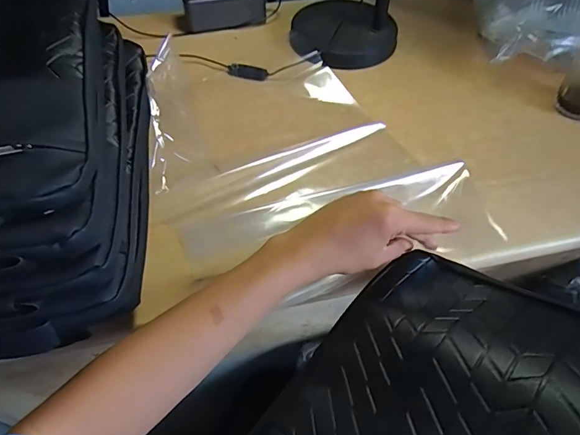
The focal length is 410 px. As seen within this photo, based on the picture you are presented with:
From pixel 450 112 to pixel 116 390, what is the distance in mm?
517

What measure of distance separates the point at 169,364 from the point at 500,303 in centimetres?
26.4

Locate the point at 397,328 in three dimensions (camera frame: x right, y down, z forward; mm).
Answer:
(85, 87, 321)

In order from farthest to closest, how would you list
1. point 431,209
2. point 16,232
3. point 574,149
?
point 574,149 → point 431,209 → point 16,232

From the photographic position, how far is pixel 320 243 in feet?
1.089

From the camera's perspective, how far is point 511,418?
0.241 meters

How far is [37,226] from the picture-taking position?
276 millimetres

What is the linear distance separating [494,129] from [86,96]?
1.589 ft

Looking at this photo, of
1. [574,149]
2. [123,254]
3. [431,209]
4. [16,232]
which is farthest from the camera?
[574,149]

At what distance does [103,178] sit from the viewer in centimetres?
32.9

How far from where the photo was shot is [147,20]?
0.692m

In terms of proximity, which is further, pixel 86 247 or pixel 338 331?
pixel 338 331

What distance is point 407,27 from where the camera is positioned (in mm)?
701

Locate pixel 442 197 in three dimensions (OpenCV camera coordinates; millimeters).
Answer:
(160, -20, 432)

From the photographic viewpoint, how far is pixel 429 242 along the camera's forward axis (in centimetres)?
38.0

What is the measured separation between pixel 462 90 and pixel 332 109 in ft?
0.650

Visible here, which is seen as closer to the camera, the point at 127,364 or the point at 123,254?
the point at 127,364

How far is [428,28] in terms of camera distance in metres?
0.704

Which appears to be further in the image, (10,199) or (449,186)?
(449,186)

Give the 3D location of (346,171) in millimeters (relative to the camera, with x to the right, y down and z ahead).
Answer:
(67, -54, 488)

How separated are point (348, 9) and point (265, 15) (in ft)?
0.456

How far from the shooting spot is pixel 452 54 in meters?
0.658

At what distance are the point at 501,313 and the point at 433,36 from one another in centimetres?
53.5
